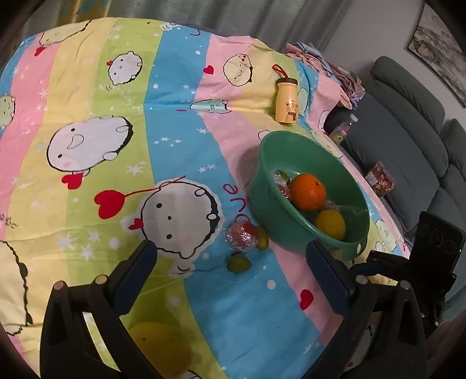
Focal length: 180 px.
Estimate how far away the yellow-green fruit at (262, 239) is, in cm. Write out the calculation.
Physical size ≈ 2.7 cm
Endpoints: (262, 228), (262, 250)
Apparent size = 250 - 228 = 22 px
Distance = focal length · physical size / apparent size = 180 · 2.7 / 22 = 22.1 cm
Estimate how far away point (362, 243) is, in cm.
17.7
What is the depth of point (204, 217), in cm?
21.4
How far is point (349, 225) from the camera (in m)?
0.240
